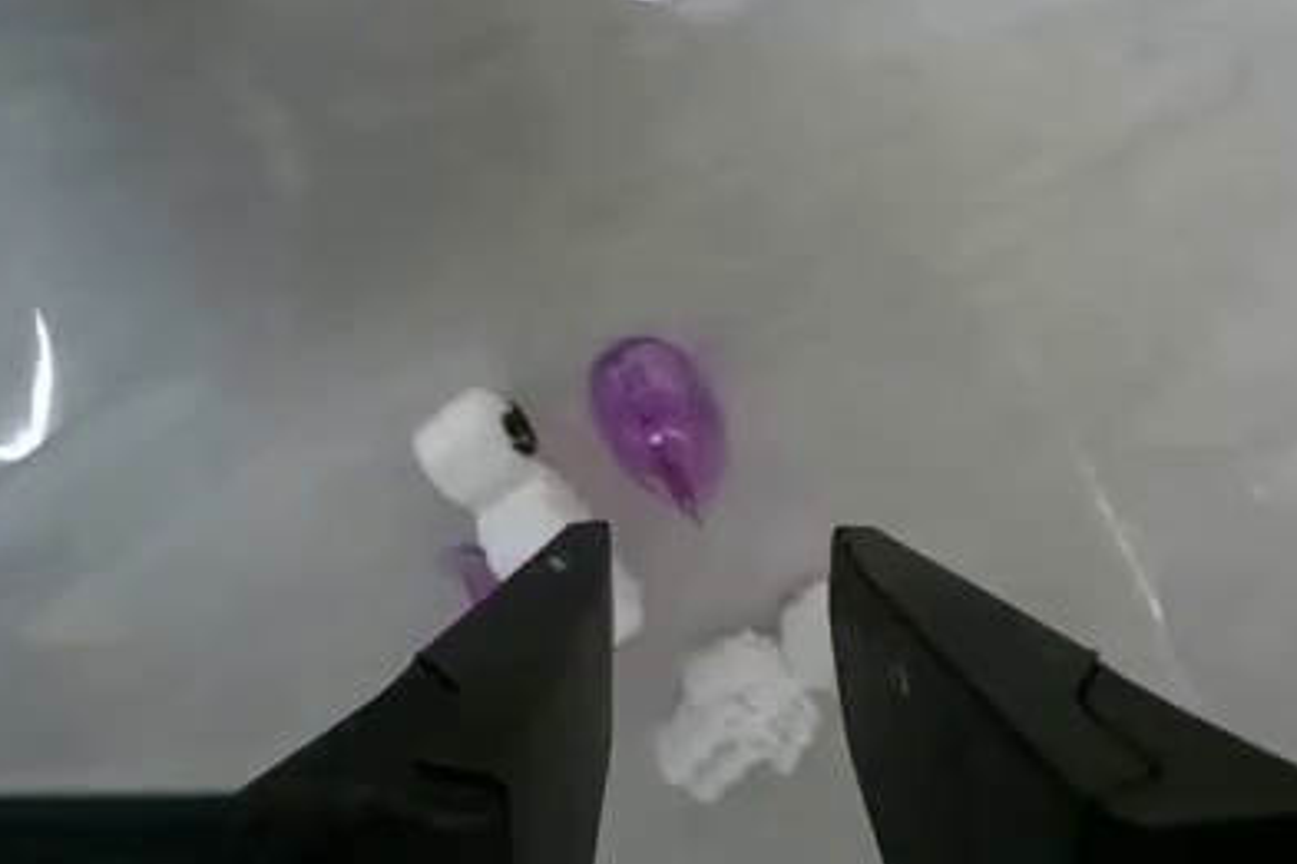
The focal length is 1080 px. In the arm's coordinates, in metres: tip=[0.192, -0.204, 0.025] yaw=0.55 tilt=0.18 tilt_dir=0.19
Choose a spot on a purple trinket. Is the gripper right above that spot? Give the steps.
Purple trinket: at (653, 415)
Going straight down, the gripper lands at: (666, 435)
Offset right in the image ~ -0.002 m
Offset up in the image ~ 0.002 m
Image right, in the arm's axes = (cos(yaw), sin(yaw)) = (cos(0.55), sin(0.55)) = (0.853, 0.523)
Image up, in the arm's axes = (-sin(yaw), cos(yaw)) = (-0.523, 0.853)
Move = offset right * image right + offset up * image up = -0.002 * (0.853, 0.523) + 0.002 * (-0.523, 0.853) = (-0.003, 0.001) m
New position = tip + move = (0.192, -0.204) + (-0.003, 0.001) = (0.189, -0.203) m
Distance to move = sqrt((-0.003)**2 + 0.001**2) = 0.003 m
Lined up (within 0.02 m)? 0.003 < 0.02, so yes
